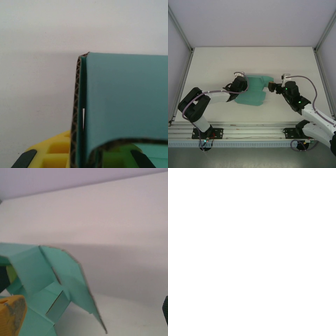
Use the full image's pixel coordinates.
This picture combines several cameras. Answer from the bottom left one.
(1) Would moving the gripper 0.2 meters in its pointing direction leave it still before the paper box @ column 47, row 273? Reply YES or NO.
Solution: NO
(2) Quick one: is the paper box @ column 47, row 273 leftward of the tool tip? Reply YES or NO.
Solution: YES
